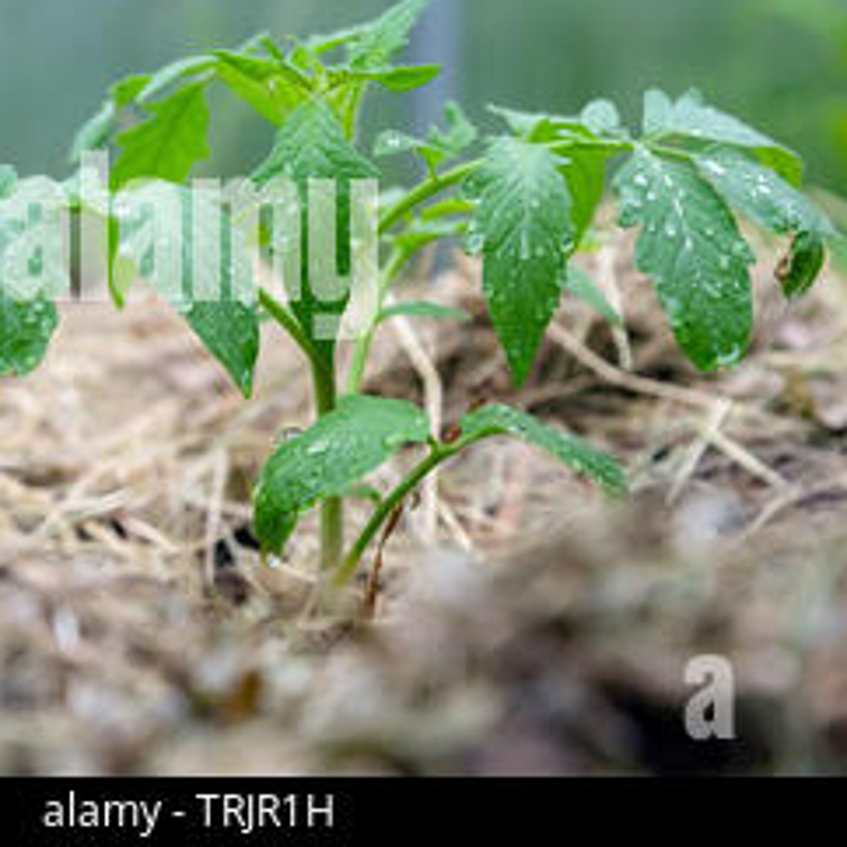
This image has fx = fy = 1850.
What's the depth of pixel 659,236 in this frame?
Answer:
Seen from the camera, pixel 659,236 lies at a depth of 31.9 centimetres.
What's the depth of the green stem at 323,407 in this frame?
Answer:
Seen from the camera, the green stem at 323,407 lies at a depth of 36.5 centimetres.
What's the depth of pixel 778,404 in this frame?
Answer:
Seen from the camera, pixel 778,404 lies at a depth of 45.0 centimetres.
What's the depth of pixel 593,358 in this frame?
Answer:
Seen from the camera, pixel 593,358 lies at a depth of 46.8 centimetres.
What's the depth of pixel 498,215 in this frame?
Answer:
Seen from the camera, pixel 498,215 lies at a depth of 31.2 centimetres.
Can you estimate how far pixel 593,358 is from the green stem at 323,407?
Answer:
The Euclidean distance from the green stem at 323,407 to pixel 593,358 measures 12.8 centimetres.
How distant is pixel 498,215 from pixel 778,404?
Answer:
In the real scene, pixel 778,404 and pixel 498,215 are separated by 17.0 centimetres, point to point.
